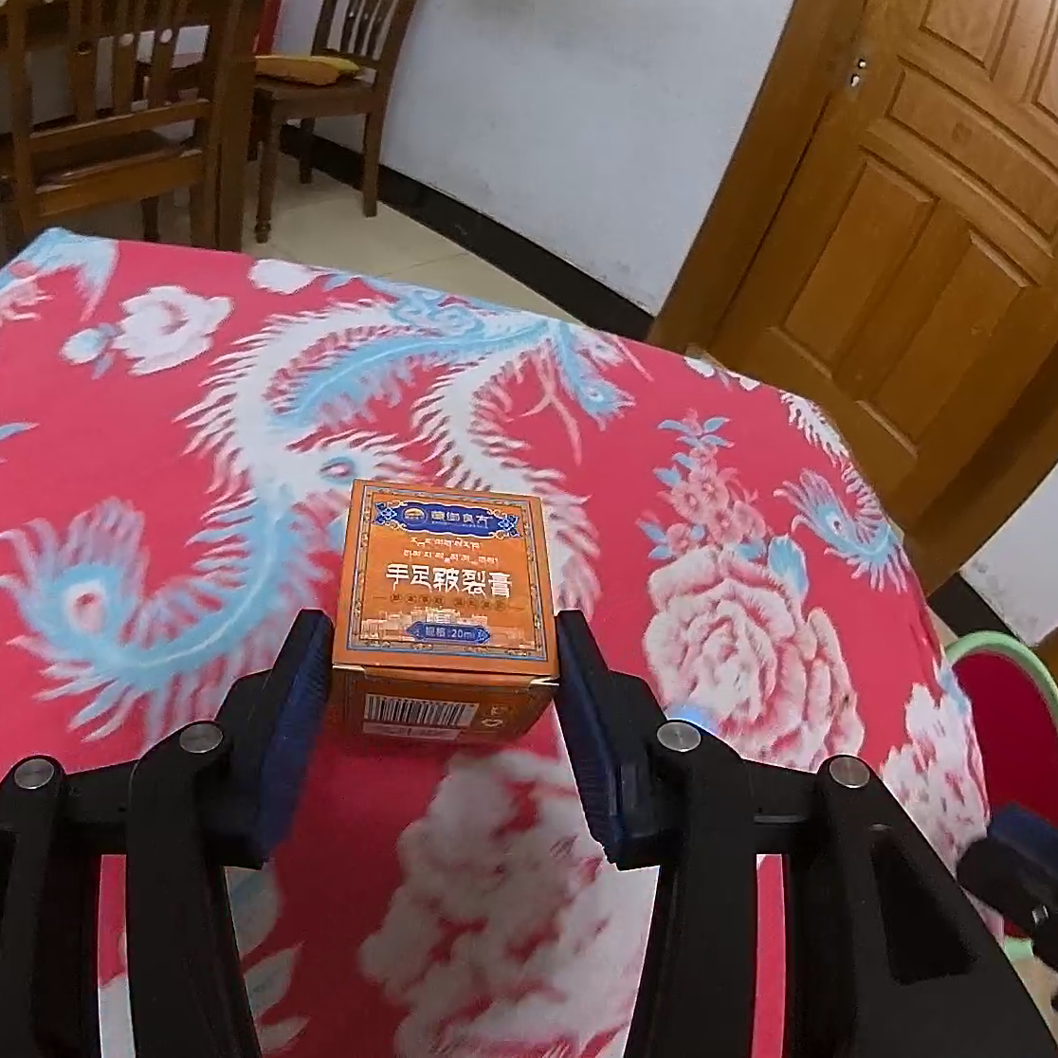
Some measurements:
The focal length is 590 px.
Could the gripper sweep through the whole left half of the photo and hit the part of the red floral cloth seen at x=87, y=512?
Yes.
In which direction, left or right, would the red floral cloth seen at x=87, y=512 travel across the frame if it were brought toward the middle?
Right.
